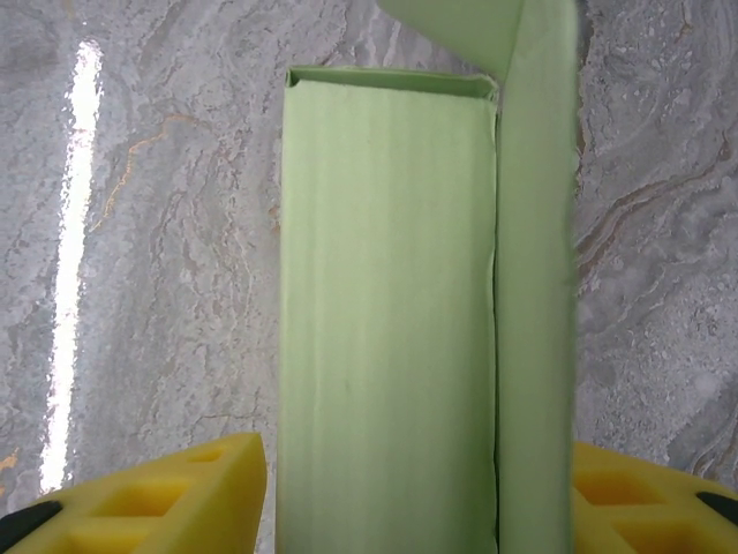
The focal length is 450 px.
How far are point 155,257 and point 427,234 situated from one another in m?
0.130

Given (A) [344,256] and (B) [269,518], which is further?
(B) [269,518]

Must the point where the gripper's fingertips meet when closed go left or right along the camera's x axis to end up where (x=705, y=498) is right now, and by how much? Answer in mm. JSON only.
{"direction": "right", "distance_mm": 44}

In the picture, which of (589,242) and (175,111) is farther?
(589,242)

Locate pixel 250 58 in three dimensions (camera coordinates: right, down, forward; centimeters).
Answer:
(-4.7, -8.6, 17.6)

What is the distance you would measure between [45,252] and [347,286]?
143 millimetres

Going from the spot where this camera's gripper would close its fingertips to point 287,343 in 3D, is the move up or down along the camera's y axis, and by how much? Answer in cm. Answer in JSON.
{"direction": "up", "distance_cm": 2.5}

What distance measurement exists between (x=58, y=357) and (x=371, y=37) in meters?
0.172

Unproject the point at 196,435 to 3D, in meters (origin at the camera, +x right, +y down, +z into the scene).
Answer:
(-0.065, 0.059, 0.167)

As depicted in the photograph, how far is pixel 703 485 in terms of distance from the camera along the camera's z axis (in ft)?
0.209

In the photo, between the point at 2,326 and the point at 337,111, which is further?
the point at 2,326

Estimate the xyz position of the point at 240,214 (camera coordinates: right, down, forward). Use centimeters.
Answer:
(-5.0, -2.4, 17.3)

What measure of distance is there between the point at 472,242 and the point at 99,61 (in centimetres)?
16.7

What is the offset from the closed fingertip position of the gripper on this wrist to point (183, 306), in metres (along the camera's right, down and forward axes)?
(-0.071, -0.025, 0.075)

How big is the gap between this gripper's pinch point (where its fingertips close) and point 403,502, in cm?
2.5

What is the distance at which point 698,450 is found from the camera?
209 millimetres

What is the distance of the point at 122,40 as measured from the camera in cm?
16.7

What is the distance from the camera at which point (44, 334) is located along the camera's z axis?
0.158 metres

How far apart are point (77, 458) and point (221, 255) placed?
3.47 inches

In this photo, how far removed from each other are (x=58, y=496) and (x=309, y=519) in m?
0.038

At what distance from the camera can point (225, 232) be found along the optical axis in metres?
0.172

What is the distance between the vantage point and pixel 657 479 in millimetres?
66

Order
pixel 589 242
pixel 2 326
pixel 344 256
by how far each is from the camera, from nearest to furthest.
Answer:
pixel 344 256 → pixel 2 326 → pixel 589 242

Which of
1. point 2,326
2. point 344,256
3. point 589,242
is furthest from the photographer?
point 589,242

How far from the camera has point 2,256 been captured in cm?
15.7

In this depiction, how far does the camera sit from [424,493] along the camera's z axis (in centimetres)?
6.9

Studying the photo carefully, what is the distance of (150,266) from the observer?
0.166m
